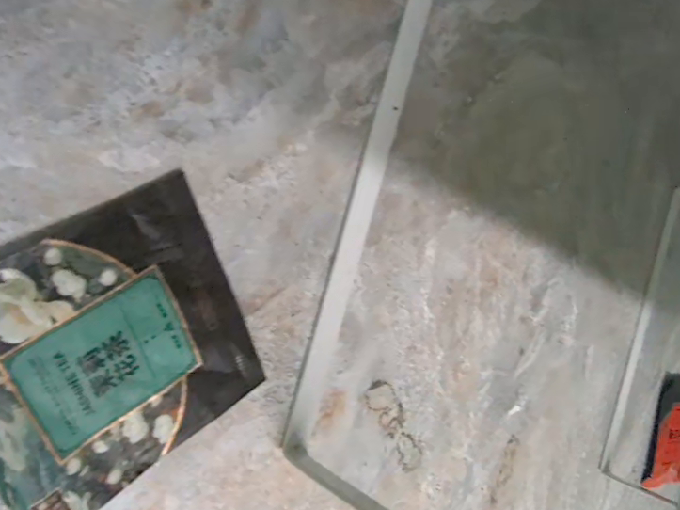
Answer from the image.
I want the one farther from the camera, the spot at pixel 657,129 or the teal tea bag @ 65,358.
The farther one is the spot at pixel 657,129.
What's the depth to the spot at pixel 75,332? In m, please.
About 0.198 metres from the camera.
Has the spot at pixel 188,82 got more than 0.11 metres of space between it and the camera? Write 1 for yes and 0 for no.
1
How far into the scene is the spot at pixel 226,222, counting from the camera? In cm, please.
Somewhere near 22.4 centimetres.
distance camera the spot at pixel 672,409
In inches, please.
It's 19.1 inches away.
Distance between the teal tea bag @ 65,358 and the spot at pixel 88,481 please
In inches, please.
I get 1.5 inches.
